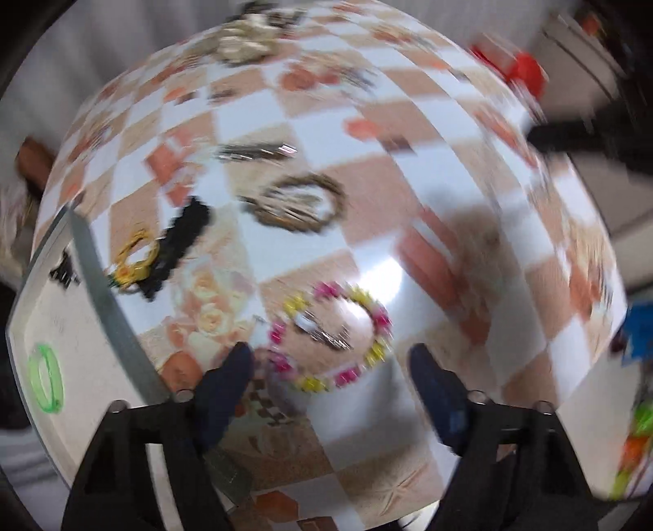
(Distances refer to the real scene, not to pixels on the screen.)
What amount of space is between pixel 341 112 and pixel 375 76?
0.086m

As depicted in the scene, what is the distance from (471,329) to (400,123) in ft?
0.599

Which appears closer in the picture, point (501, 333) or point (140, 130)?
point (501, 333)

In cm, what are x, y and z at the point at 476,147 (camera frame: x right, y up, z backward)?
(14.1, 12.7, -18.9)

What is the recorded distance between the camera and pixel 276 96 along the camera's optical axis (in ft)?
0.653

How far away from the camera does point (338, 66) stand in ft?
0.704

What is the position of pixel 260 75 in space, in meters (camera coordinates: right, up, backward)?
(-0.079, 0.231, -0.210)

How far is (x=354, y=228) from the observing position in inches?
6.49

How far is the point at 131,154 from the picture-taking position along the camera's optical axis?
18.5 centimetres

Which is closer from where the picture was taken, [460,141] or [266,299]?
[266,299]

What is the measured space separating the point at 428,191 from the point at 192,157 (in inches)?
7.93

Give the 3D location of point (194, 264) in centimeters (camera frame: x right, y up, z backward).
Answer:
(-9.4, 1.0, -15.8)

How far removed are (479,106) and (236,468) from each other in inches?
16.42

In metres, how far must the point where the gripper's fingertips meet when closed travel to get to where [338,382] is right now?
0.029

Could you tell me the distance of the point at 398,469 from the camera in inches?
4.98

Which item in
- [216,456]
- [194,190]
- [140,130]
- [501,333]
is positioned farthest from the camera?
[140,130]

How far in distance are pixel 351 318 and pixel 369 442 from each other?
8.1cm

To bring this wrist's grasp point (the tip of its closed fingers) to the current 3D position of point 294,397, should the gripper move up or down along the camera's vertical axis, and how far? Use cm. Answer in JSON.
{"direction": "down", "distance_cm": 3.7}

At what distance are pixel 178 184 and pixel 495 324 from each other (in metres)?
0.271

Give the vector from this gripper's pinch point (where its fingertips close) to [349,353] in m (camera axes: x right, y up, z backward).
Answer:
(0.013, -0.009, -0.016)

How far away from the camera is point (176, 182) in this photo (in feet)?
0.571

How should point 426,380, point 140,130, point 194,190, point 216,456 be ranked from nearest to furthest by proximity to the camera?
point 426,380, point 216,456, point 194,190, point 140,130

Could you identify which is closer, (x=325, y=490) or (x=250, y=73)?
(x=325, y=490)

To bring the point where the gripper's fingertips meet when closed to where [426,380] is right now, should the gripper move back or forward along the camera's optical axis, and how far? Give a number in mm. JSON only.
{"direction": "back", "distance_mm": 37}

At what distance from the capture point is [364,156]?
18.0 cm

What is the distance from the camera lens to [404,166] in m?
0.179

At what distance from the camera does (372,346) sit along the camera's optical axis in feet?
0.482
